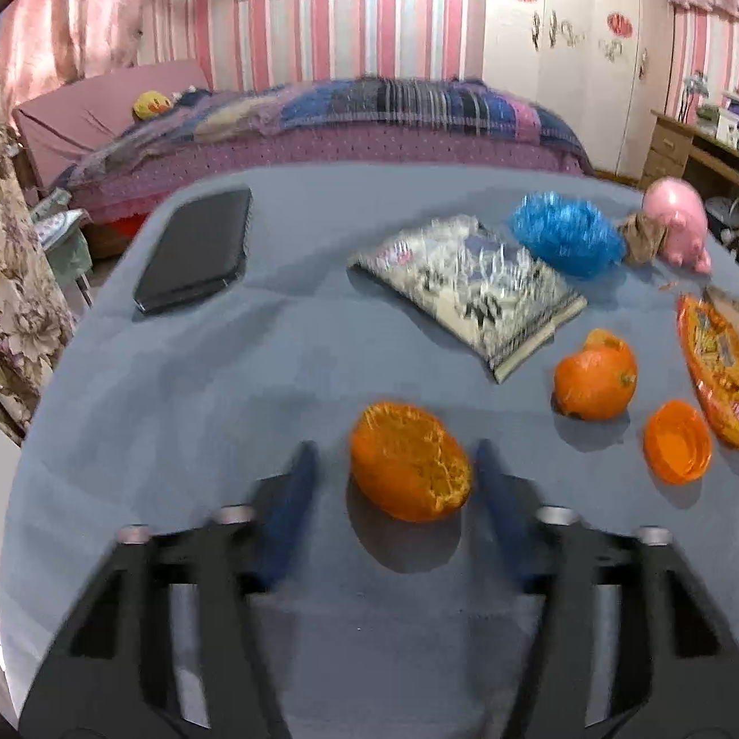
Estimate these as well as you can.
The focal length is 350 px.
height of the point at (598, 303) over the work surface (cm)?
0.0 cm.
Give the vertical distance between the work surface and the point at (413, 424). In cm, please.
2.6 cm.
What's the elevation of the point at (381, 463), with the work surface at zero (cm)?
2.5 cm.
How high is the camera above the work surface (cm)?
12.4 cm.
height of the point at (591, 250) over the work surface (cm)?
2.3 cm.
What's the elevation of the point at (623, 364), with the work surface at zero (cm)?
2.3 cm.
